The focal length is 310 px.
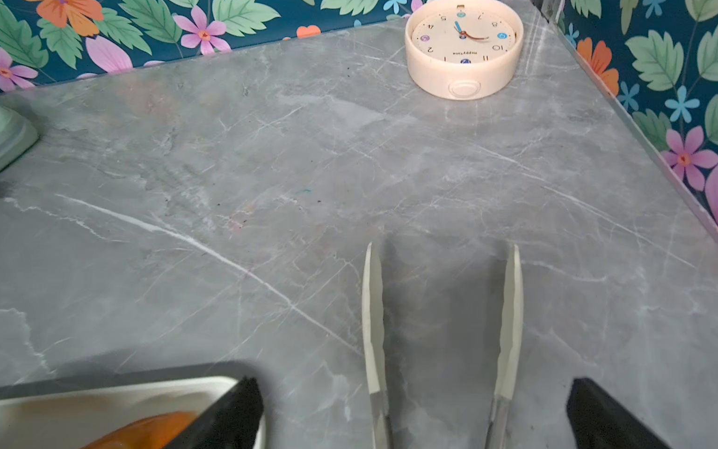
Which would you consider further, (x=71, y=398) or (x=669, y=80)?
(x=669, y=80)

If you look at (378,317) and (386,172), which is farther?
(386,172)

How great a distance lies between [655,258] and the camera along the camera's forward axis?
201 mm

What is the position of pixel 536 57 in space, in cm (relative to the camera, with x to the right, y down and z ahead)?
(20.1, -17.7, 32.4)

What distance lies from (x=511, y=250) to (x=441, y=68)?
177 mm

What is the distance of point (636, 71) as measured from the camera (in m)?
0.302

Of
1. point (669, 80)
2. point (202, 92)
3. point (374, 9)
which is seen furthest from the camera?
point (374, 9)

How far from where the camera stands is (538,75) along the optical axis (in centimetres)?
31.0

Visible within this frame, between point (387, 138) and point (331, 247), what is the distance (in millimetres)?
118

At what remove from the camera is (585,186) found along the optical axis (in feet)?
0.785

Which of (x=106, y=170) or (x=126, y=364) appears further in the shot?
(x=106, y=170)

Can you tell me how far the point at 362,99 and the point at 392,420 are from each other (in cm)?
28.1

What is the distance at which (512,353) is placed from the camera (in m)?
0.177

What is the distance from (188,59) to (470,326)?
0.479m

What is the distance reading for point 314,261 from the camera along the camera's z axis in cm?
26.0

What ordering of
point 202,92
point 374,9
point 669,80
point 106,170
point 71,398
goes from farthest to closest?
point 374,9
point 202,92
point 106,170
point 669,80
point 71,398

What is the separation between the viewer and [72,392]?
0.237 metres

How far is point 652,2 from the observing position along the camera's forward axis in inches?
10.53

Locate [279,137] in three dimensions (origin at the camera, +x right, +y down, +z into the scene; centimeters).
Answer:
(-7.6, -8.4, 33.7)

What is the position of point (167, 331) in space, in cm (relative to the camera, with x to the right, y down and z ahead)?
(-13.5, 7.2, 25.9)

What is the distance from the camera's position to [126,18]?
0.430m

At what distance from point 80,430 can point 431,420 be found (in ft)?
0.723

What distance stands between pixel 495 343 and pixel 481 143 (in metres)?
0.169
